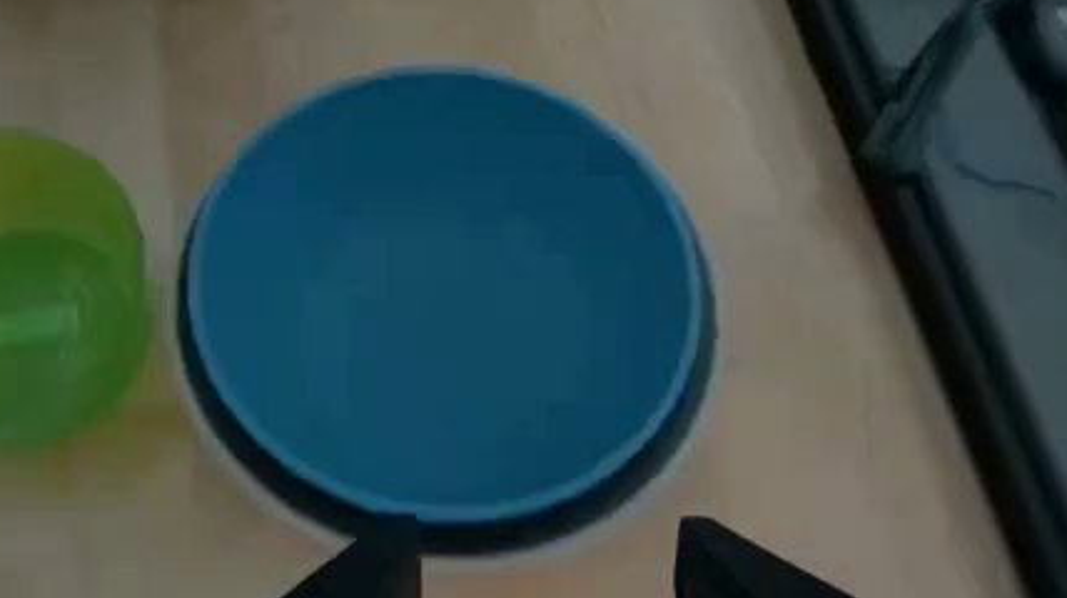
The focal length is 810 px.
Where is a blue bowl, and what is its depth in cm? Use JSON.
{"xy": [447, 305], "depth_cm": 27.4}
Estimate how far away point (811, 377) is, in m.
0.336
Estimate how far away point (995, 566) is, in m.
0.314
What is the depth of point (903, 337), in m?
0.346
